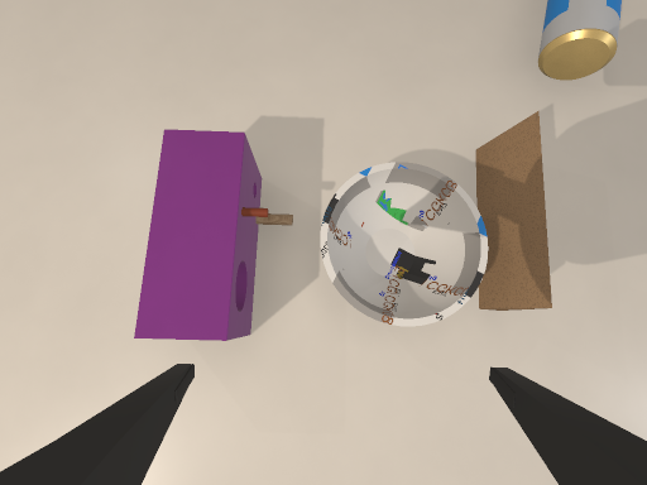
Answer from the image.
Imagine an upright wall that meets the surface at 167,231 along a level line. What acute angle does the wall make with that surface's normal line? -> 0 degrees
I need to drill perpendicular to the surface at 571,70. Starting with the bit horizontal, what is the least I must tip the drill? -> 0 degrees
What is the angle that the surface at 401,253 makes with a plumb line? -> 90 degrees
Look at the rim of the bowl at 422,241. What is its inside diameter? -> 4.0 inches
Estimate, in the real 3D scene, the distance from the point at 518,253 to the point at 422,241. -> 2.6 inches
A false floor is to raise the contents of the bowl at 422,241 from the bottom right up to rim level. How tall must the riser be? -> 1.7 inches
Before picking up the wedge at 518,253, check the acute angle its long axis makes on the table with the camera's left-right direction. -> 85 degrees
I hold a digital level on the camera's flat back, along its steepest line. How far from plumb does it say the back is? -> 77 degrees
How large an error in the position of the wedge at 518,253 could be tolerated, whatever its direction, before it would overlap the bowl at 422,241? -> 1.1 inches
